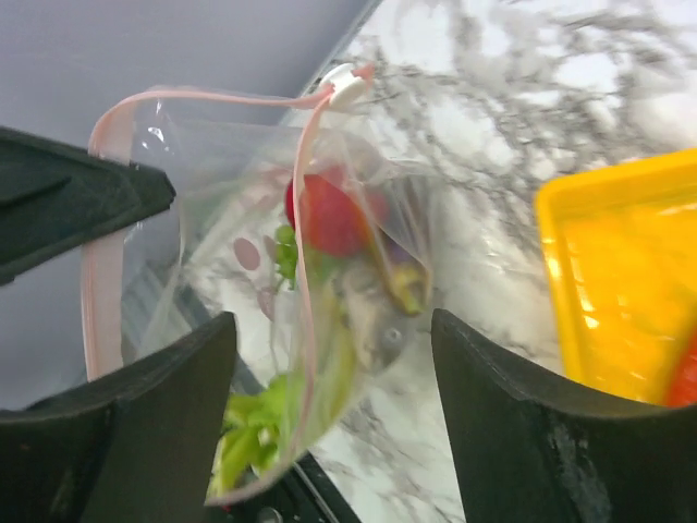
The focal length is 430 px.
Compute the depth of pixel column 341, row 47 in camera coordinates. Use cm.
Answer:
~53.7 cm
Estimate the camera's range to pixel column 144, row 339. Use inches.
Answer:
~23.2 in
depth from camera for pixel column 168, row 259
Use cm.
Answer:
~62.6 cm
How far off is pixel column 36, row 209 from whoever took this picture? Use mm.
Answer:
~155 mm
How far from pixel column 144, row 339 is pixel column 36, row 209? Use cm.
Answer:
~48.2 cm
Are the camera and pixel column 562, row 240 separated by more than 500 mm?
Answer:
No
